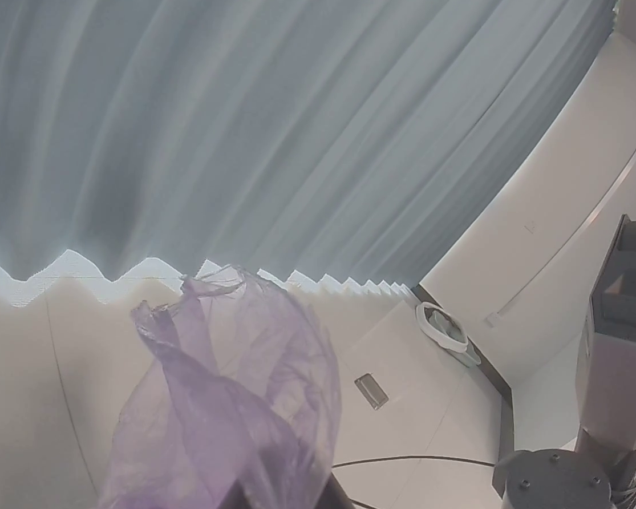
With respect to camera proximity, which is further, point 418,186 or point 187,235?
point 418,186

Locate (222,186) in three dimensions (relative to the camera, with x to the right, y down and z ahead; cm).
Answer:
(-22.4, -16.8, 68.4)

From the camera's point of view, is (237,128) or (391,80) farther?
(391,80)

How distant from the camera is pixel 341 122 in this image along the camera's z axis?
0.77 metres

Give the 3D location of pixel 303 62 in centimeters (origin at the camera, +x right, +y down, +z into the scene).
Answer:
(-2.2, -40.7, 57.7)

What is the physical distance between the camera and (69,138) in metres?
0.38

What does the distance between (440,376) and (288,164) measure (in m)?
1.27

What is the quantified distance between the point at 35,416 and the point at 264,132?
71.6 centimetres

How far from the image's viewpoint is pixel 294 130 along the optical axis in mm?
687

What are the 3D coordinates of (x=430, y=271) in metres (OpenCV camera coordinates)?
(0.888, 0.118, 2.279)

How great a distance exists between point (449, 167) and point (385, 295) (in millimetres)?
888

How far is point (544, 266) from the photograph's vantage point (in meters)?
1.89

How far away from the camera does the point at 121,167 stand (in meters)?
0.51

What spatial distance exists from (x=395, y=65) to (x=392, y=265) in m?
1.20

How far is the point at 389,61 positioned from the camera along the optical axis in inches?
27.70

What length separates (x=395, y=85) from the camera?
0.76 meters

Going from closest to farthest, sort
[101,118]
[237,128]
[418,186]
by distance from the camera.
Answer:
[101,118] → [237,128] → [418,186]

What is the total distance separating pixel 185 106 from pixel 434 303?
2.19m

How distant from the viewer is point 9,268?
0.43 meters

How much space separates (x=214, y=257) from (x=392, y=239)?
3.097 ft

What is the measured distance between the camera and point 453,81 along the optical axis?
92.3 cm

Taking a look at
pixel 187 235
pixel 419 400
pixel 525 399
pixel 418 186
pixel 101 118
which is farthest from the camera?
pixel 525 399

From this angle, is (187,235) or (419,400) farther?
(419,400)
